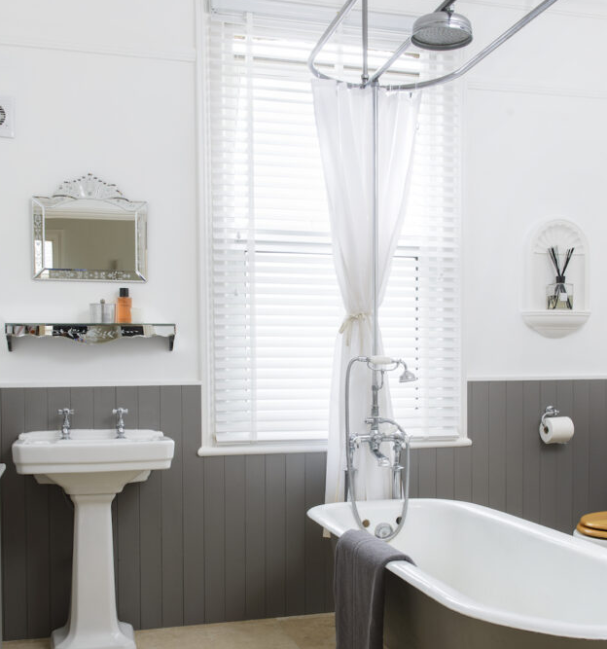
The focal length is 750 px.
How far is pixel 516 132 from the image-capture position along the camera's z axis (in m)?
3.60

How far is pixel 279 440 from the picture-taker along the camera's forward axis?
3323 millimetres

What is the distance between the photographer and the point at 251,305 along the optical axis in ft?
10.7

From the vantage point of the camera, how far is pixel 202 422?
3254mm

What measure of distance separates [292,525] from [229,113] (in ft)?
6.00

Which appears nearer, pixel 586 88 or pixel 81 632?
pixel 81 632

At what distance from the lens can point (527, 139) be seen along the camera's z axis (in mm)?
3620

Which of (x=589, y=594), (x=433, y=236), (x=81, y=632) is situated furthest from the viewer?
(x=433, y=236)

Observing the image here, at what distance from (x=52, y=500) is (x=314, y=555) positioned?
1.15 m

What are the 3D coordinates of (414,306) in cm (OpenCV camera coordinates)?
(51, -8, 346)

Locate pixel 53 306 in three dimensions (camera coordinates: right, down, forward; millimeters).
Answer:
(-1028, -72, 3114)

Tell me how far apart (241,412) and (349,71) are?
5.25 feet

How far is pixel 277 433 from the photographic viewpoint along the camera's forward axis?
3.32 metres

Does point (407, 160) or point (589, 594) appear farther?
point (407, 160)

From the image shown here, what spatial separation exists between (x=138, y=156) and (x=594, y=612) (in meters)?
2.42

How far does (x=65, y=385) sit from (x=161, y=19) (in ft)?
5.24

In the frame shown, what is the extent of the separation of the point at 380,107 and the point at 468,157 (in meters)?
0.55

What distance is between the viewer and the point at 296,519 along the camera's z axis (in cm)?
334

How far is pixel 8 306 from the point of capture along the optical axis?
3.08m

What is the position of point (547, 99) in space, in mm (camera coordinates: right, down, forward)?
(1184, -1092, 3647)

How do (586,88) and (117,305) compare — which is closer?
(117,305)

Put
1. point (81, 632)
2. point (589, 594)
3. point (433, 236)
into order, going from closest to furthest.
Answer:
point (589, 594)
point (81, 632)
point (433, 236)

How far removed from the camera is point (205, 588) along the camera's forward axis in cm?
324
